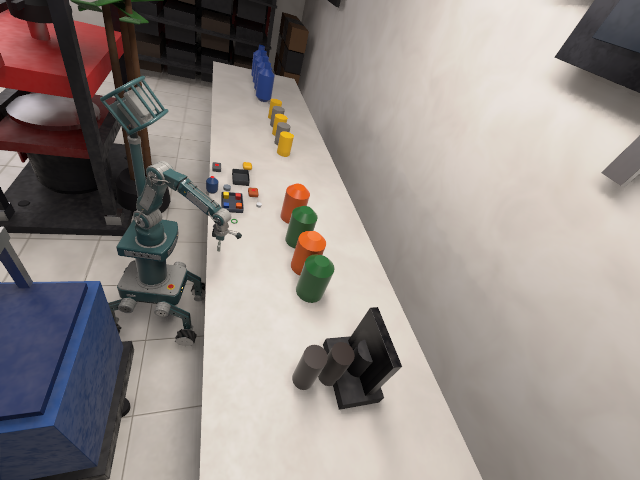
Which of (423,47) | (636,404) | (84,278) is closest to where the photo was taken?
(636,404)

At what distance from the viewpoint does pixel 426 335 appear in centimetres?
247.5

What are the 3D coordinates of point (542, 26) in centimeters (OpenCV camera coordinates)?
(122.7, -117.7, 166.9)

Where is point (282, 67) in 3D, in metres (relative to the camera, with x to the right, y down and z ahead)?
(-0.722, -3.319, 5.825)

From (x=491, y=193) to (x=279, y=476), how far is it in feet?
6.222

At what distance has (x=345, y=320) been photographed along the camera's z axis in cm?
163.4

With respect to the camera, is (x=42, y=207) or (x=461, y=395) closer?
(x=461, y=395)

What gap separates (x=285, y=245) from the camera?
1916 millimetres

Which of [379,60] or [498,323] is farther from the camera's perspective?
[379,60]

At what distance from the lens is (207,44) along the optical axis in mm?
5193

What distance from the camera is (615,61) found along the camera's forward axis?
4.151 feet

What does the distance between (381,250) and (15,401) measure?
8.988 feet

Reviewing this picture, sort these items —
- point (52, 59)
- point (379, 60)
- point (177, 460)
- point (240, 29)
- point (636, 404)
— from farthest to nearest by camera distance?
point (240, 29) → point (379, 60) → point (52, 59) → point (177, 460) → point (636, 404)

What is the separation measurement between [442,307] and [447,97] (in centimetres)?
161.3

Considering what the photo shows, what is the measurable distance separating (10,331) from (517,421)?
2.519m

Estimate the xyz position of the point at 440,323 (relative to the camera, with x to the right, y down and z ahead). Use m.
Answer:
(0.928, 0.643, 2.331)

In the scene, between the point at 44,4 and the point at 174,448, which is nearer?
the point at 174,448

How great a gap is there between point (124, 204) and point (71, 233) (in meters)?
0.483

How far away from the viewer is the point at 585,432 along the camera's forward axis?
1.429 m

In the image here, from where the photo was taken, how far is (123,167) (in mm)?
3338

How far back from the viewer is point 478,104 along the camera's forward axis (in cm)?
205.6

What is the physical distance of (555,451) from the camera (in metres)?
1.548

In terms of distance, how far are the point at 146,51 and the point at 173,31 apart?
1.897ft
